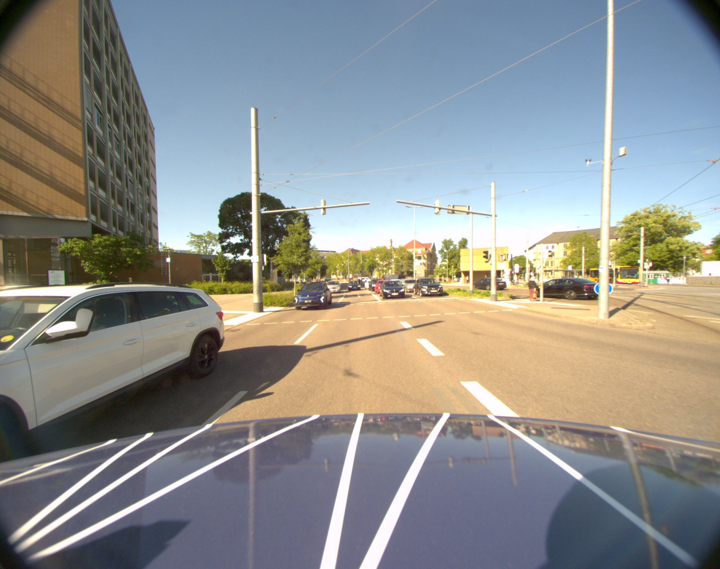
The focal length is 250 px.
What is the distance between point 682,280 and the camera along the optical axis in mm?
43093

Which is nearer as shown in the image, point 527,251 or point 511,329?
point 511,329

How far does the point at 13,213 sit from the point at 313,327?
32.5m

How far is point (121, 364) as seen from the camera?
9.70 feet

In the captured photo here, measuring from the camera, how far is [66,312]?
267 centimetres

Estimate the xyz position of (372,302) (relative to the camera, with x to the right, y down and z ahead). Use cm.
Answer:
(80, 112, 1840)

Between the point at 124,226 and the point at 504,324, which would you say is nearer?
the point at 504,324

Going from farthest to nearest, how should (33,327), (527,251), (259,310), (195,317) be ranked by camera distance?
(527,251) → (259,310) → (195,317) → (33,327)

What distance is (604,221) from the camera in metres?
7.91

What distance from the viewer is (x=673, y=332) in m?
6.98

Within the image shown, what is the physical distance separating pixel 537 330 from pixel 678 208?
98.9m

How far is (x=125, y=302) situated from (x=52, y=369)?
1.14 metres

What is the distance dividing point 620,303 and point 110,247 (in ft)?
136

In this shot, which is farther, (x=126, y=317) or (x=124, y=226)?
(x=124, y=226)

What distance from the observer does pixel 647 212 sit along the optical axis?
69547 millimetres

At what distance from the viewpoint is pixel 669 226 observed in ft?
216

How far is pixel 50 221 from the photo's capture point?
23777 millimetres

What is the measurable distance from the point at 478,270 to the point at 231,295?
4638 cm

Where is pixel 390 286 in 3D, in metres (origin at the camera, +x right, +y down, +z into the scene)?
(2.62, -0.09, 23.11)

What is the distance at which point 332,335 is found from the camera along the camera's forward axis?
8.11 metres

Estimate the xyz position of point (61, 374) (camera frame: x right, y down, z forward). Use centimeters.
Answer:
(-285, 83, 240)

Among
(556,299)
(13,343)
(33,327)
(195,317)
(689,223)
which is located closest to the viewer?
(13,343)

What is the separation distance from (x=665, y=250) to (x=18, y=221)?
122 meters
